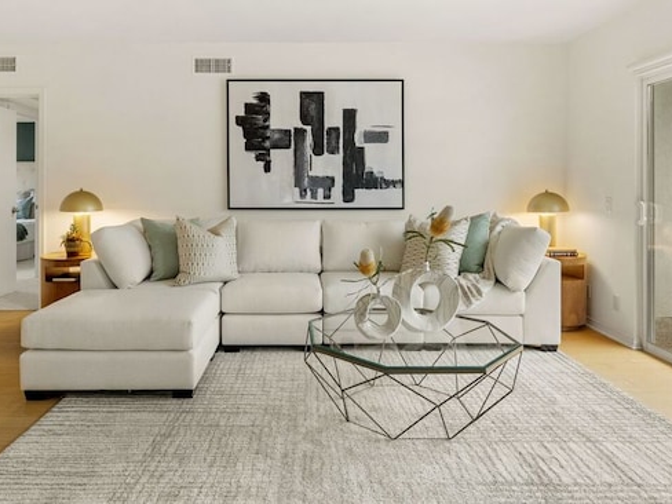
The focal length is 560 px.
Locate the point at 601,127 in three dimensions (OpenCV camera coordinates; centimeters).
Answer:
(210, -99, 442)

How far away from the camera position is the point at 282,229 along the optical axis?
14.9 feet

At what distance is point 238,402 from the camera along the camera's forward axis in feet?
9.45

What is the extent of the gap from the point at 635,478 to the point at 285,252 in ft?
9.66

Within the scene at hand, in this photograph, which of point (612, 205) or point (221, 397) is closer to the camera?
point (221, 397)

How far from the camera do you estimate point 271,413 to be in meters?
2.71

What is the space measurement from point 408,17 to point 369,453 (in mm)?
3313

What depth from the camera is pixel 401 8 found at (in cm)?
408

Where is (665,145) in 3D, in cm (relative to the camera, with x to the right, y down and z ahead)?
(216, -70, 365)

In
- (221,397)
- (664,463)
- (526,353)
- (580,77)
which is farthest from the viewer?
(580,77)

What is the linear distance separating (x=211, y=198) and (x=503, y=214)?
8.62ft

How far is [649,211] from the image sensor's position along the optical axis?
12.6 ft

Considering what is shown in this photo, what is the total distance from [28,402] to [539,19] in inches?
169

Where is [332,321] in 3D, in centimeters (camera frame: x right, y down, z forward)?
(-2, 36, 291)

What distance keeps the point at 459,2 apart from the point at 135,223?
2.95 m

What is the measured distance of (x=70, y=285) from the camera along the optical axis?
430 cm

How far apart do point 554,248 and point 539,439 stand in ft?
9.05

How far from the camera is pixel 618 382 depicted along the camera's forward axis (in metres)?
3.20

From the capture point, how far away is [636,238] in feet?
13.0

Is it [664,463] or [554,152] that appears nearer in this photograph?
[664,463]

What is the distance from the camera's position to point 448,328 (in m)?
2.82

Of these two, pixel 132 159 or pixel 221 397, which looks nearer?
pixel 221 397

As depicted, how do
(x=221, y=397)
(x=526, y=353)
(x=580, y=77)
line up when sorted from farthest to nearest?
(x=580, y=77), (x=526, y=353), (x=221, y=397)
